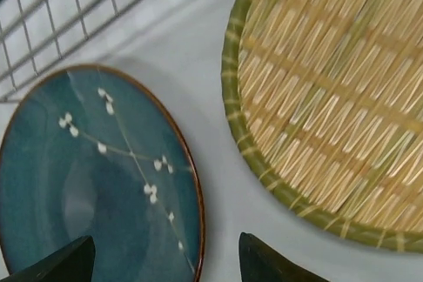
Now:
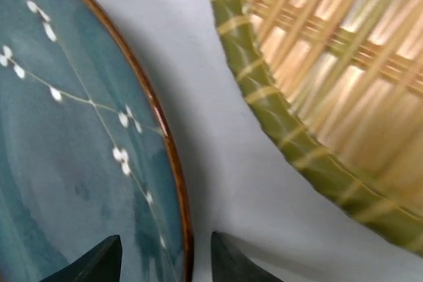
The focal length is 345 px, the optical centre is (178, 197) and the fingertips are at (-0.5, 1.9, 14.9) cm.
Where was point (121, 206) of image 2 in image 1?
[145, 226]
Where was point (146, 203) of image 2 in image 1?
[168, 221]
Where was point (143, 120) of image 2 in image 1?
[176, 164]
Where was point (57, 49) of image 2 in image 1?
[112, 119]
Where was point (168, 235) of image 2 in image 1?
[186, 243]
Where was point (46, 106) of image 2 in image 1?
[91, 156]
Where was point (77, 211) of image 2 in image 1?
[104, 233]
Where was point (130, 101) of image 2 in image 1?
[167, 152]
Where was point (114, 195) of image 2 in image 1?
[140, 219]
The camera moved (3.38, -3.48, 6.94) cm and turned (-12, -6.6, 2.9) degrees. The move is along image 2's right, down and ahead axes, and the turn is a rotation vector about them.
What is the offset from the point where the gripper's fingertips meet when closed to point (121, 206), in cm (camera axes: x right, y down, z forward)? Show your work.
In image 1: (145, 226)
Lens distortion: small
Without the rotation = (145, 226) rotated by (12, 6.6, -2.9) degrees = (185, 154)
Disparity in x = 185 - 121 = 64 px
Pixels from centre = 185 - 178 = 7 px
Depth = (focal length * move right - pixels from centre * move ahead) / disparity = (345 * 3.38 - 7 * 6.94) / 64 = (1166.1 - 48.58) / 64 = 1117.52 / 64 = 17.5 cm
Right of the camera = (x - centre x) * depth / focal length = (121 - 178) * 17.5 / 345 = -2.9 cm
Down from the camera = (y - centre y) * depth / focal length = (206 - 197) * 17.5 / 345 = 0.5 cm
From the fingertips = (right, down, depth) - fingertips = (-2.9, 0.5, 17.5) - (-0.5, 1.9, 14.9) = (-2.4, -1.4, 2.6) cm
Between the fingers? no
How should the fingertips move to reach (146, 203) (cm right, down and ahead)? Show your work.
In image 1: (168, 221)
Lens distortion: small
Without the rotation = (168, 221) rotated by (12, 6.6, -2.9) degrees = (207, 148)
Disparity in x = 207 - 146 = 61 px
Pixels from centre = 207 - 178 = 29 px
Depth = (focal length * move right - pixels from centre * move ahead) / disparity = (345 * 3.38 - 29 * 6.94) / 61 = (1166.1 - 201.26) / 61 = 964.84 / 61 = 15.8 cm
Right of the camera = (x - centre x) * depth / focal length = (146 - 178) * 15.8 / 345 = -1.5 cm
Down from the camera = (y - centre y) * depth / focal length = (203 - 197) * 15.8 / 345 = 0.3 cm
From the fingertips = (right, down, depth) - fingertips = (-1.5, 0.3, 15.8) - (-0.5, 1.9, 14.9) = (-1.0, -1.6, 0.9) cm
Between the fingers? no
